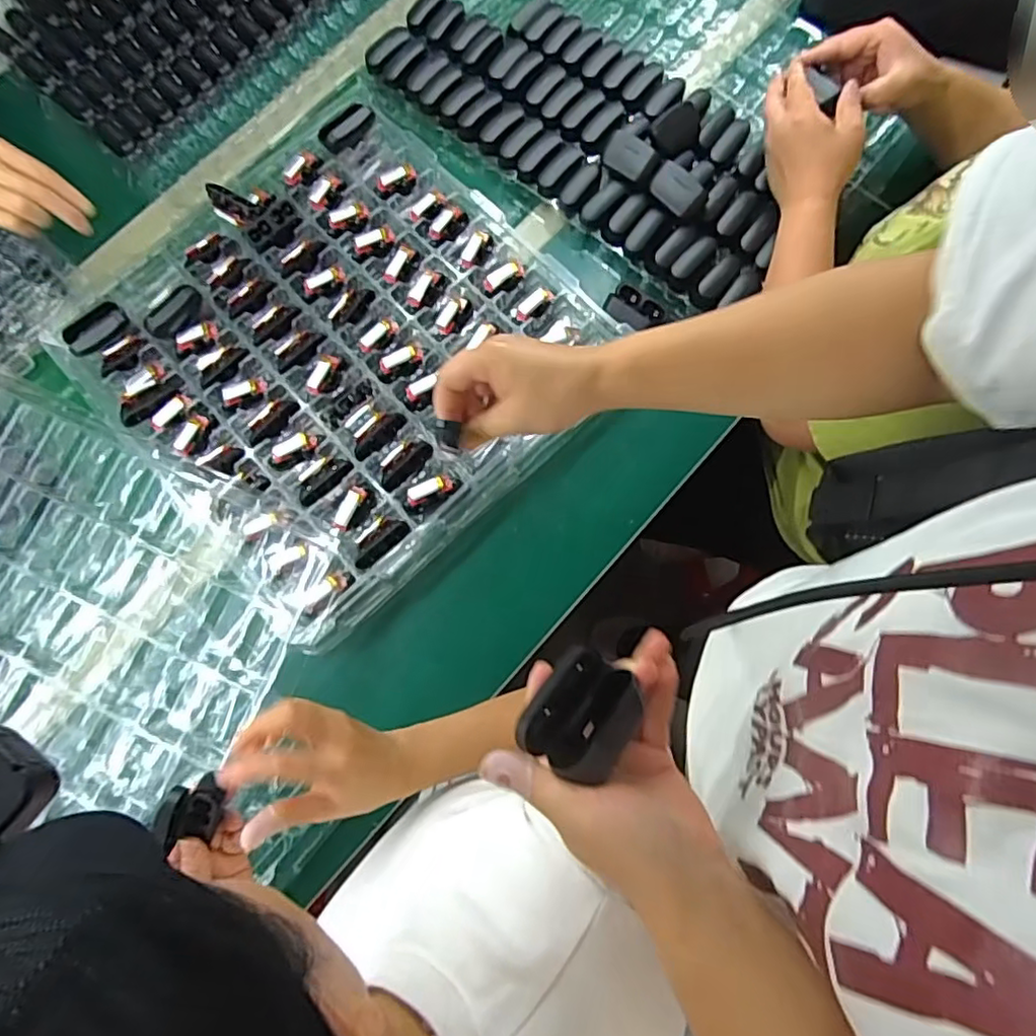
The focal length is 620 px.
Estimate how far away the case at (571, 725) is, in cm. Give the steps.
Opposite edges: (619, 666), (554, 773)
True size ≈ 6.5 cm
Apparent size = √((619 − 554)² + (773 − 666)²) = 125 px
Depth = focal length × true size ÷ apparent size = 620 × 6.5 ÷ 125 = 32.2 cm
